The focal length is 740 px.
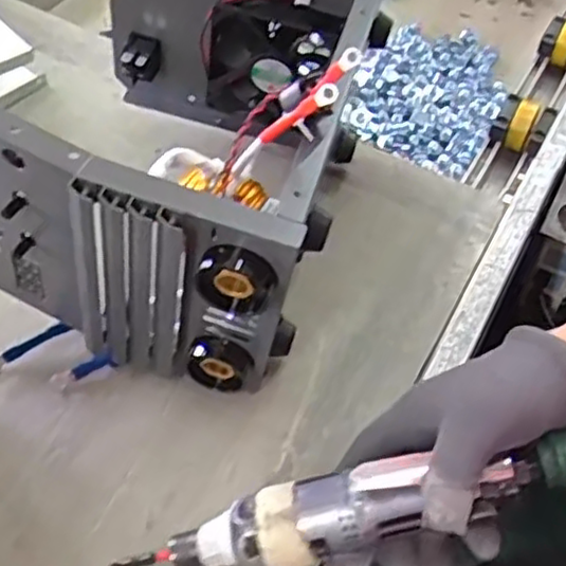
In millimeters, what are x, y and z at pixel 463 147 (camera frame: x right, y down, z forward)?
(165, -124, 658)

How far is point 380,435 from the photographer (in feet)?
1.239

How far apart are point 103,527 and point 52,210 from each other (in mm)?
173

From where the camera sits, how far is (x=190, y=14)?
51.9 centimetres

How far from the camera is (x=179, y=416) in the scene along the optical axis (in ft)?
1.450

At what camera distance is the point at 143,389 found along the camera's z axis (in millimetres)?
452

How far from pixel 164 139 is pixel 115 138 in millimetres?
43

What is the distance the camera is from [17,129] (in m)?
0.347

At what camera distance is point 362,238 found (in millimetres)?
530

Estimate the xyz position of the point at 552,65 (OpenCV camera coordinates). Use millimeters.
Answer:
(264, -213, 695)

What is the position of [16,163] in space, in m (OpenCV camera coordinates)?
(-0.125, -0.056, 0.355)

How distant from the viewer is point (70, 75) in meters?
0.627

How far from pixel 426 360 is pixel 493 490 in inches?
5.09

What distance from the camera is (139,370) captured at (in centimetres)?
45.6

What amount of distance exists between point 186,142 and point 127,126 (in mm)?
49

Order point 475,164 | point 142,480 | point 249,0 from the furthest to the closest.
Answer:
point 475,164 > point 249,0 > point 142,480

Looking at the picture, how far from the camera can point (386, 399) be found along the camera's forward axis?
1.503 ft

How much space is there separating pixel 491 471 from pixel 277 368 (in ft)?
0.494

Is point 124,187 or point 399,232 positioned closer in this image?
point 124,187

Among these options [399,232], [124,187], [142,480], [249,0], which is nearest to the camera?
[124,187]

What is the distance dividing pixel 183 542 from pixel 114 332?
0.408 ft

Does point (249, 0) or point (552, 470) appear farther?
point (249, 0)

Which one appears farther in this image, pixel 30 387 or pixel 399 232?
pixel 399 232
